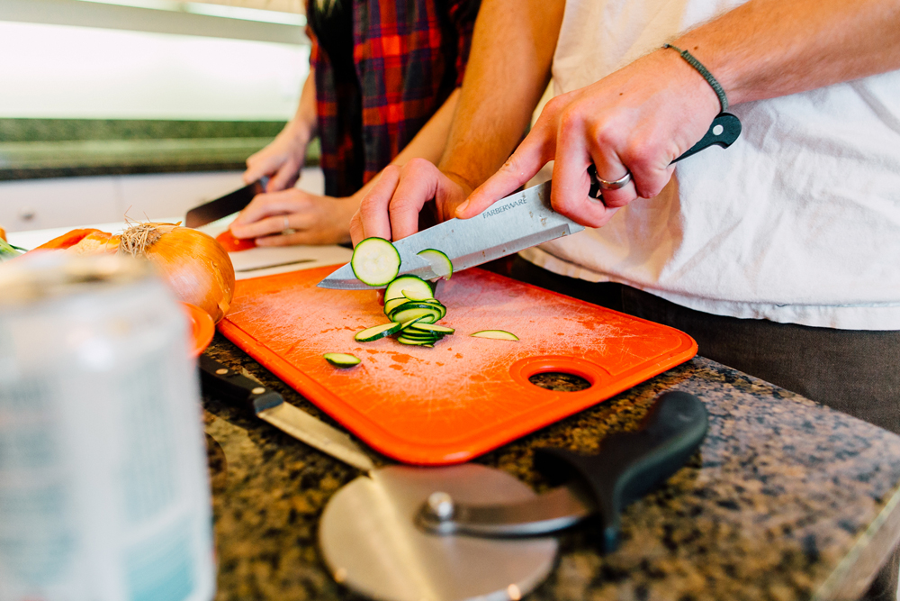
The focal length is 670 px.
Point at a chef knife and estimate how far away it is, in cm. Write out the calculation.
Pixel: (502, 224)
Endpoints: (319, 286), (740, 131)
Apparent size = sqrt((740 - 319)**2 + (286 - 131)**2) = 449 px
Physical size ~ 32.6 cm
Distance = focal length * physical size / apparent size = 670 * 32.6 / 449 = 48.6 cm
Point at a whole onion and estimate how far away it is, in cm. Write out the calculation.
Pixel: (185, 263)
Endpoints: (131, 226), (233, 296)
Apparent size = sqrt((233 - 131)**2 + (296 - 226)**2) = 124 px
Physical size ~ 8.3 cm
Distance = focal length * physical size / apparent size = 670 * 8.3 / 124 = 44.8 cm
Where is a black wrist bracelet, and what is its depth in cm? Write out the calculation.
Pixel: (704, 74)
Endpoints: (670, 44), (727, 109)
Apparent size = sqrt((727 - 670)**2 + (109 - 44)**2) = 86 px
Physical size ~ 5.3 cm
Distance = focal length * physical size / apparent size = 670 * 5.3 / 86 = 41.3 cm
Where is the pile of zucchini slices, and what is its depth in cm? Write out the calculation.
Pixel: (409, 314)
Endpoints: (354, 338), (440, 302)
Apparent size = sqrt((440 - 354)**2 + (338 - 302)**2) = 93 px
Physical size ~ 6.3 cm
Distance = focal length * physical size / apparent size = 670 * 6.3 / 93 = 45.4 cm
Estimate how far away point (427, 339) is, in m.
0.424
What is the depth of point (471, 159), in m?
0.617
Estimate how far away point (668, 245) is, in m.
0.513
